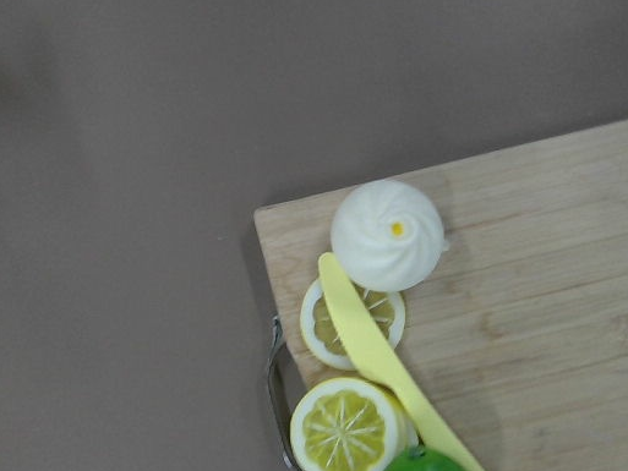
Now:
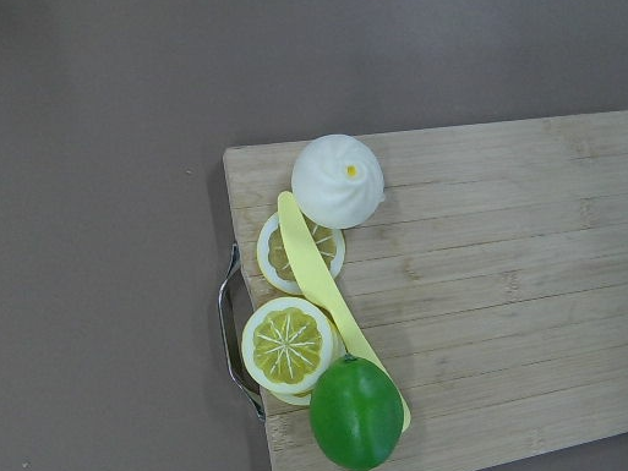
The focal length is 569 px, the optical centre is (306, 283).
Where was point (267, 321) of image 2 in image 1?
[317, 407]
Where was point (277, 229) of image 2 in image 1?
[321, 297]
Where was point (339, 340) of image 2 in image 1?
[406, 421]
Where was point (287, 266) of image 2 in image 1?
[336, 339]
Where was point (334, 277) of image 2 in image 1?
[395, 345]
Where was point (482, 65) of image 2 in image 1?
[568, 56]
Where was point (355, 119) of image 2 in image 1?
[409, 150]
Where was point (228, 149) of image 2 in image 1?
[257, 211]
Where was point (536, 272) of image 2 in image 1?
out of view
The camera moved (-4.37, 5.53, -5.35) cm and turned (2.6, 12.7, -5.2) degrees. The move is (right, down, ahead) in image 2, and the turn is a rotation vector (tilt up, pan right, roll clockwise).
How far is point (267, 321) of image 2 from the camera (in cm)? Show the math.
Match in image 1: (317, 407)
Lens distortion: small
With the camera's turn undone = (317, 407) rotated by (-2.6, -12.7, 5.2) degrees = (176, 432)
Shift in y = 432 - 321 = 111 px
Pixels from centre = 432 - 283 = 149 px
Depth = (focal length × move down - pixels from centre × move ahead) / shift = (569 × 5.53 - 149 × (-5.35)) / 111 = (3146.57 - (-797.15)) / 111 = 3943.72 / 111 = 35.5 cm
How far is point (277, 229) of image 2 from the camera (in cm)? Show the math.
Match in image 1: (321, 297)
Lens distortion: small
With the camera's turn undone = (321, 297) rotated by (-2.6, -12.7, 5.2) degrees = (191, 319)
Shift in y = 319 - 229 = 90 px
Pixels from centre = 319 - 283 = 36 px
Depth = (focal length × move down - pixels from centre × move ahead) / shift = (569 × 5.53 - 36 × (-5.35)) / 90 = (3146.57 - (-192.6)) / 90 = 3339.17 / 90 = 37.1 cm
